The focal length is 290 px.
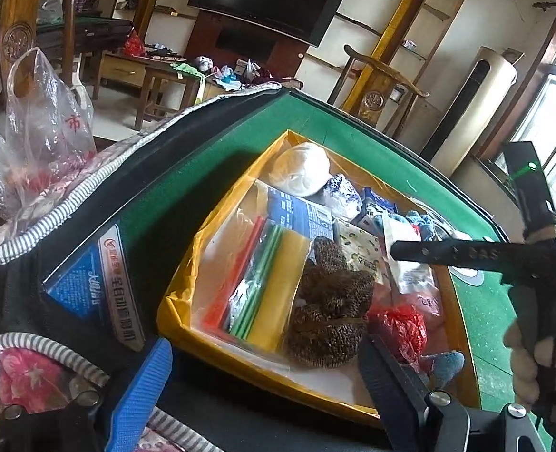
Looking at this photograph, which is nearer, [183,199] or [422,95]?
[183,199]

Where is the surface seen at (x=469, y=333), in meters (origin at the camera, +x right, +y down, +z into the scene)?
(0.231, 0.119, 0.280)

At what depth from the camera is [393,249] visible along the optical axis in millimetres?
233

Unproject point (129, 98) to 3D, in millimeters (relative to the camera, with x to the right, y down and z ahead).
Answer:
(-1209, -1103, 2081)

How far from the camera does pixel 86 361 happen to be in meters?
0.101

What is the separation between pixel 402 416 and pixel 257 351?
3.67 inches

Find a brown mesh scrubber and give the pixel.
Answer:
(331,314)

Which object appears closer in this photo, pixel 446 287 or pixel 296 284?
pixel 296 284

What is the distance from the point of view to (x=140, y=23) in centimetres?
210.1

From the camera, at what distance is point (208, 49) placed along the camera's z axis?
2.278m

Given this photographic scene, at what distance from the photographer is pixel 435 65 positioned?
1.838m

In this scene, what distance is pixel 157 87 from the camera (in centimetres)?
172.9

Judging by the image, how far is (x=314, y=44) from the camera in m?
2.042

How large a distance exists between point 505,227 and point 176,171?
189.0cm

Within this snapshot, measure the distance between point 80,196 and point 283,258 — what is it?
14.8 centimetres

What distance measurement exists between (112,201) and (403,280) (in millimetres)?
246

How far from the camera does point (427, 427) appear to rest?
0.058 metres

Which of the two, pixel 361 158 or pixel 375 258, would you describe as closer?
pixel 375 258
